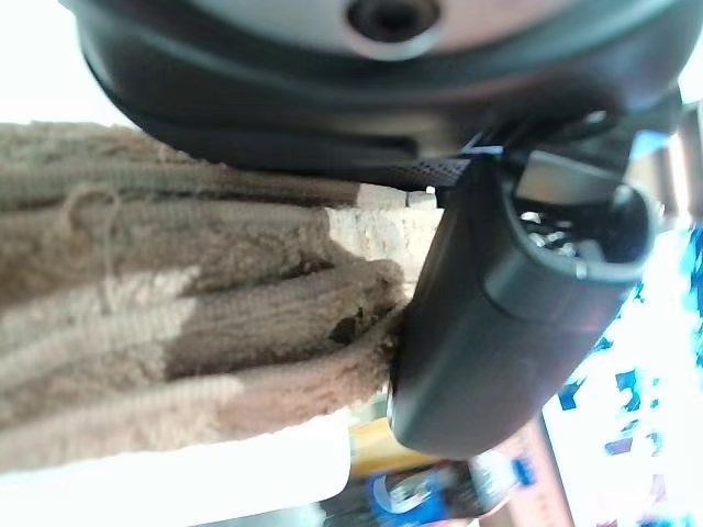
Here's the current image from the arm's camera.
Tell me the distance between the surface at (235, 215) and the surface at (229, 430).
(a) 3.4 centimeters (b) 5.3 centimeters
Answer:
b
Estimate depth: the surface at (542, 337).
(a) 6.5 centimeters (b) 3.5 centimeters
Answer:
a
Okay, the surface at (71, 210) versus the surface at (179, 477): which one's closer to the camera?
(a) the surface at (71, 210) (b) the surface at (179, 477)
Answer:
a
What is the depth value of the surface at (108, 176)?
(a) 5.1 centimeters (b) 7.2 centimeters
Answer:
b
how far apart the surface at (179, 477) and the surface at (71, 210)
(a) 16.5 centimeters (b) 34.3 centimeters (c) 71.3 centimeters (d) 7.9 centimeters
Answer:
d
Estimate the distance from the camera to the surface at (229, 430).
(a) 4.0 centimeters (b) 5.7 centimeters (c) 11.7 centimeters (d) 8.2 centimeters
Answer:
d
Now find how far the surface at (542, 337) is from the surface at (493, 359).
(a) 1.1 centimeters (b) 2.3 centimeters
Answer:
a
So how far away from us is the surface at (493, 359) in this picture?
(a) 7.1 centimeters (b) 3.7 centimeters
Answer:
a
